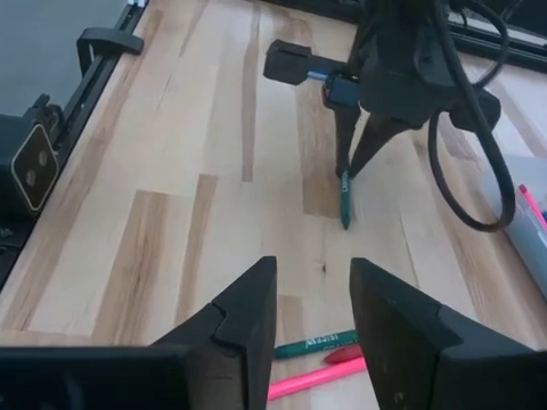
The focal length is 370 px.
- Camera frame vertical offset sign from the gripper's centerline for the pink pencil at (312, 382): down
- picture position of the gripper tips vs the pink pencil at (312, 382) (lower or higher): higher
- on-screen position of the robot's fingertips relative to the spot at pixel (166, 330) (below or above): above
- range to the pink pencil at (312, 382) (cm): 21.8
